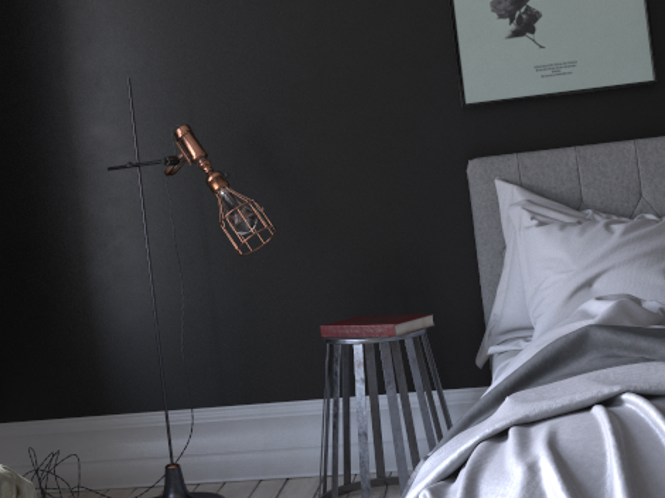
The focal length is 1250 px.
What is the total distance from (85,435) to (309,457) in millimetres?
1027

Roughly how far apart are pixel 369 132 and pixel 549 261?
1.08m

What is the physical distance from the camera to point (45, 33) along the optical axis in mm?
5609

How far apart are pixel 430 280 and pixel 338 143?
711mm

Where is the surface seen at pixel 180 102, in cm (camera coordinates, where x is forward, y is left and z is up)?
(556, 68, 66)

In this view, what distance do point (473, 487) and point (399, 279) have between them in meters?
2.59

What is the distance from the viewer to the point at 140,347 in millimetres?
5659

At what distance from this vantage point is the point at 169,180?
5592 mm

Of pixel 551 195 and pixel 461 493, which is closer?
pixel 461 493

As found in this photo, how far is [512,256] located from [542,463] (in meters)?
2.32

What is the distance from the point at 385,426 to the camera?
5.54 meters

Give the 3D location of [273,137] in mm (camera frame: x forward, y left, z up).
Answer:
(5527, 259, 490)

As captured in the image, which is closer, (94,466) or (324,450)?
(324,450)

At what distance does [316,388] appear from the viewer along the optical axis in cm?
558

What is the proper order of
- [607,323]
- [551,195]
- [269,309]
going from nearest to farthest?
1. [607,323]
2. [551,195]
3. [269,309]

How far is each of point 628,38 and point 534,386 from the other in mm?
2387

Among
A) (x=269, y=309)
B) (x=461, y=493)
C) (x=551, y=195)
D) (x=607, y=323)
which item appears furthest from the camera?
(x=269, y=309)

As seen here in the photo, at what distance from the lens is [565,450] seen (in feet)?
9.53

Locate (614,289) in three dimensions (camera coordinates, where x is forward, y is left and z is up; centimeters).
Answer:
(464, -100, -14)

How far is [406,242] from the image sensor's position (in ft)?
18.0

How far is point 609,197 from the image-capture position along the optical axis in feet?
17.1

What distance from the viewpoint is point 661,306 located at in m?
4.13
